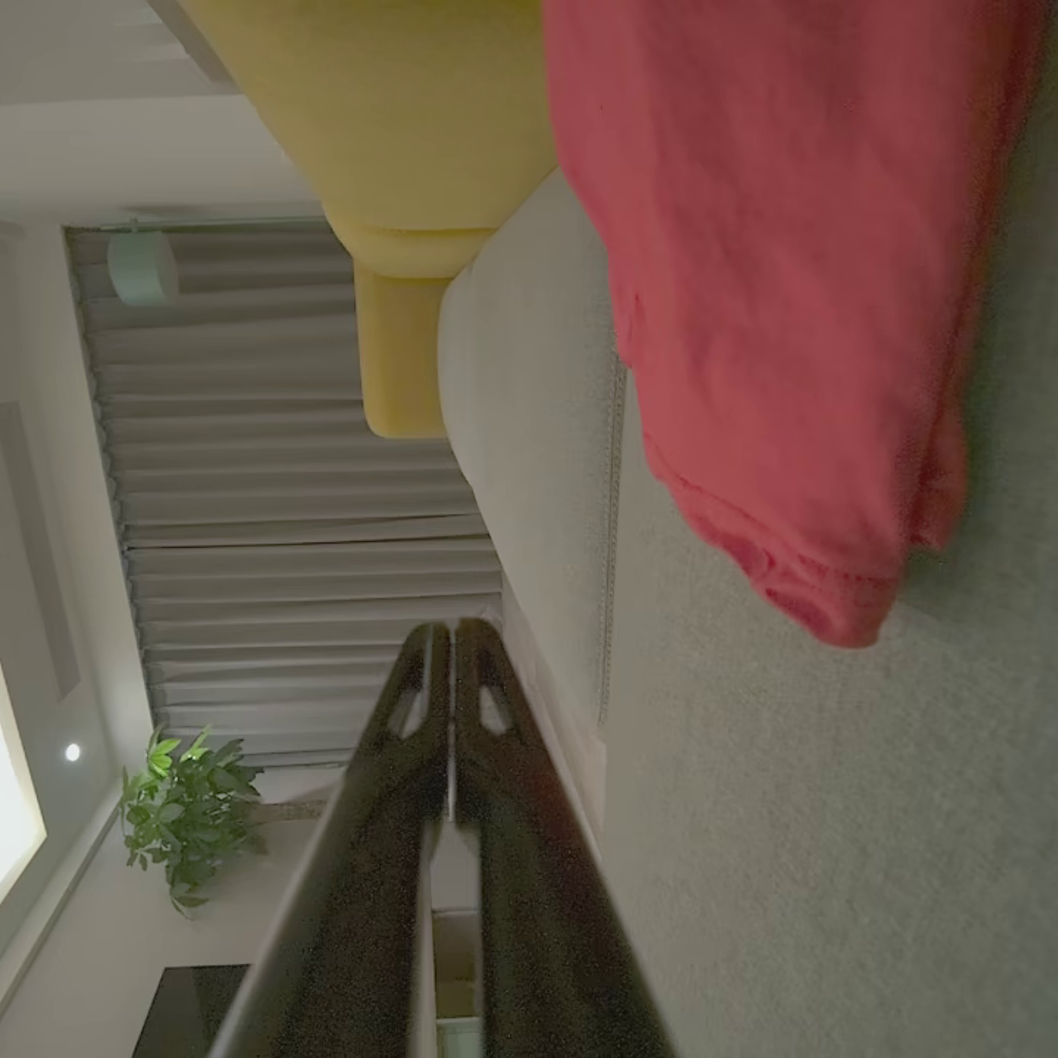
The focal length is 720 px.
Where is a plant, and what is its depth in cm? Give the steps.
Position in the image: (185, 803)
Endpoints: (128, 861), (242, 764)
Size in pixels = √((242 - 128)² + (861 - 764)²) = 150 px
True size ≈ 66.6 cm
Depth = focal length × true size / size in pixels = 720 × 66.6 / 150 = 319.7 cm
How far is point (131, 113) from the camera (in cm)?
165.8
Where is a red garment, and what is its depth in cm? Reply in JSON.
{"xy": [786, 130], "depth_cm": 15.0}
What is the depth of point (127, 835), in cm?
338.5
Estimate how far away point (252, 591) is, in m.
3.984
